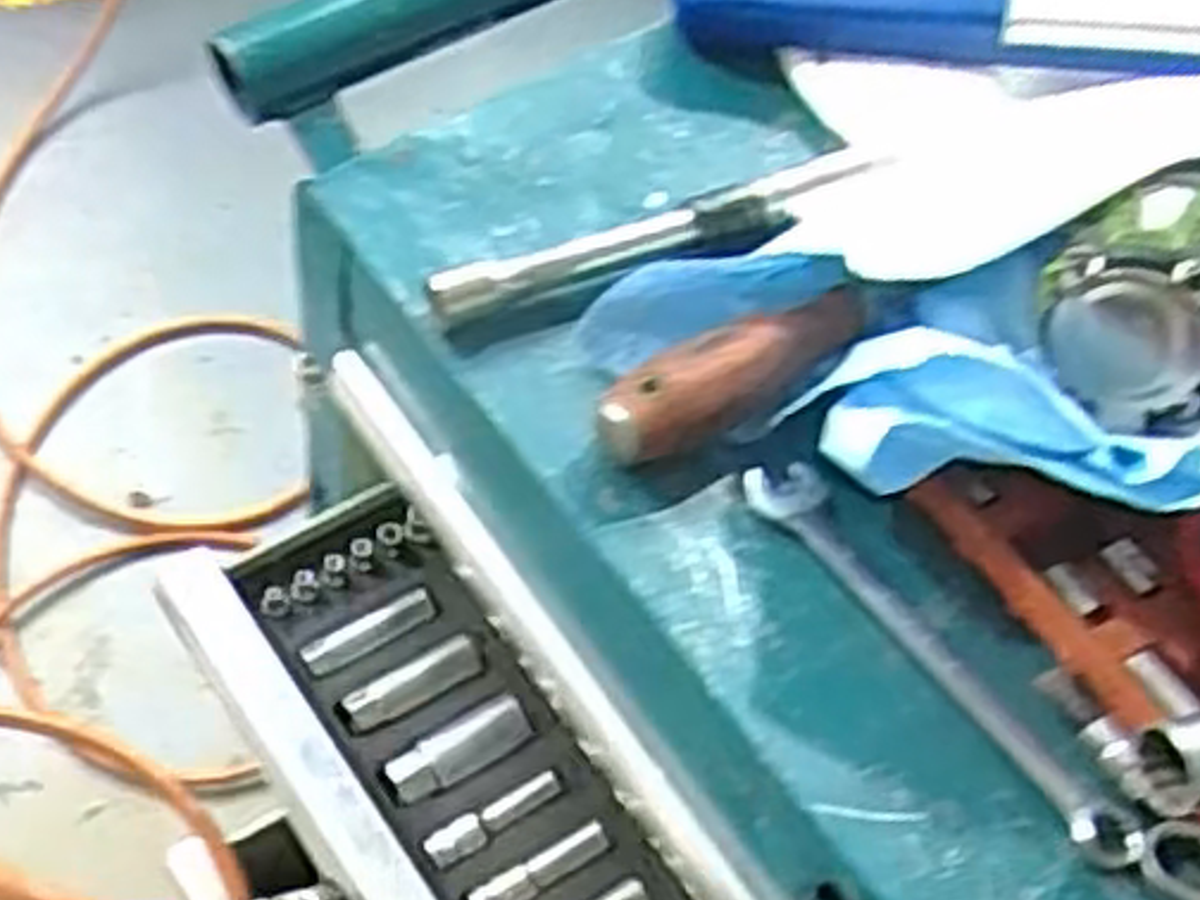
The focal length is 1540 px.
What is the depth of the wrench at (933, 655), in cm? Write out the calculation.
Edges: (758, 467), (1140, 862)
Actual size across the view ≈ 17.9 cm
Size in pixels = √((1140 - 758)² + (862 - 467)²) = 549 px
Distance from the camera = focal length · actual size / size in pixels = 1540 · 17.9 / 549 = 50.2 cm
